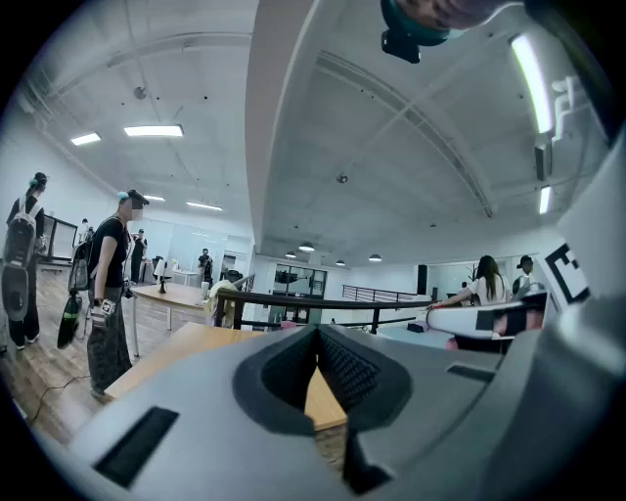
Tell me which of the spot at (382, 246) and the spot at (340, 293) sits nearer to the lens. Tell me briefly. The spot at (382, 246), it seems.
Tell me which of the spot at (297, 133) and the spot at (238, 248) sits nearer to the lens. Tell me briefly. The spot at (297, 133), it seems.
Tell me which of the spot at (361, 261) and the spot at (425, 357) sits nearer to the lens. Tell me briefly. The spot at (425, 357), it seems.
The spot at (361, 261) is how far from the spot at (270, 286)? Tell me briefly. Approximately 4.27 meters.
depth from camera for the spot at (270, 286)
Tell me briefly. The depth is 6.47 meters.
Determine the distance from the spot at (340, 293) to the spot at (297, 133). Tell me briefly. I'd say 6.36 meters.
